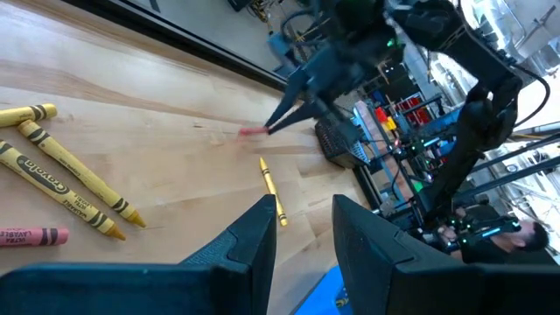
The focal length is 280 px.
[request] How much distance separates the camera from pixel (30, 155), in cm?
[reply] Around 16.2cm.
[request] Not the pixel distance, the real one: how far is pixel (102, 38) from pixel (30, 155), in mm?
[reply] Around 136mm.
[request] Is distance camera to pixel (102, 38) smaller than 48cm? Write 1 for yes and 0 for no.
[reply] 1
